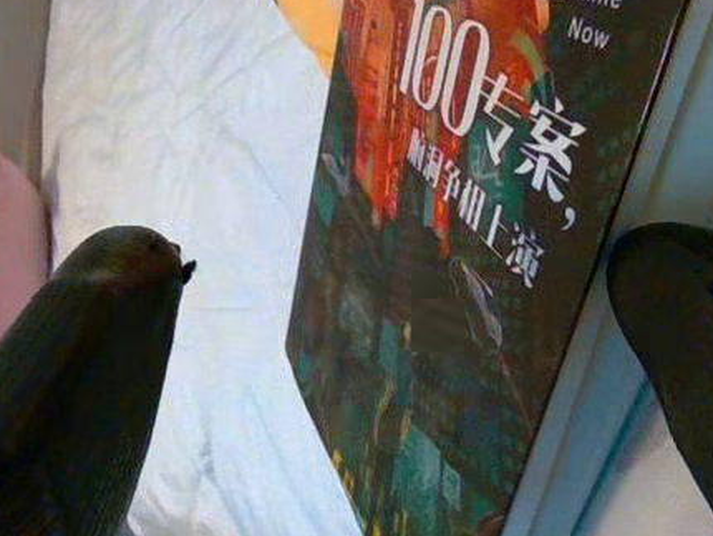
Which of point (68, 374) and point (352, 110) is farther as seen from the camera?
point (352, 110)

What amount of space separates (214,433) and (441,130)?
26.1 cm

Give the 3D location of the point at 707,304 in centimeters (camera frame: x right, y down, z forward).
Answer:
(4.1, 0.4, 7.9)

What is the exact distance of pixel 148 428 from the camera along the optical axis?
0.086 metres

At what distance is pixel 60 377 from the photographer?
6.4cm

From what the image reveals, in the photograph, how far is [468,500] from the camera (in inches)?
5.11

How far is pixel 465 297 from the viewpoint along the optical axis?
0.125 meters

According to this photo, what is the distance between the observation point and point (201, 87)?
37.3cm

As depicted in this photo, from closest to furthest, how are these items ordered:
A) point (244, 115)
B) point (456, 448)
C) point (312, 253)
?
point (456, 448)
point (312, 253)
point (244, 115)

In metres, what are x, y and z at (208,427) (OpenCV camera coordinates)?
(-0.078, 0.083, 0.359)

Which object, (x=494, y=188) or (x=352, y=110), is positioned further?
(x=352, y=110)

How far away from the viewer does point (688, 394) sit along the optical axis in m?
0.083

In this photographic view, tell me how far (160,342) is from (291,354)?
0.148m

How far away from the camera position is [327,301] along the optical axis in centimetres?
20.2

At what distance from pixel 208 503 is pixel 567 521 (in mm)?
292

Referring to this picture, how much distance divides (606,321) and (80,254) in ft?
0.248

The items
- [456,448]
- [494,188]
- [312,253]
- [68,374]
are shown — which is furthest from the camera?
[312,253]

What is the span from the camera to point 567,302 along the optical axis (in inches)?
3.97

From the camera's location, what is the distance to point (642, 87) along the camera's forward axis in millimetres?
85

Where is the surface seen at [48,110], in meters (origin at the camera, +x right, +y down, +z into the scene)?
(-0.481, -0.247, 1.030)

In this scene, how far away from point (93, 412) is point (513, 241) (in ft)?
0.225

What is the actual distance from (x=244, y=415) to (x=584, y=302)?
234mm
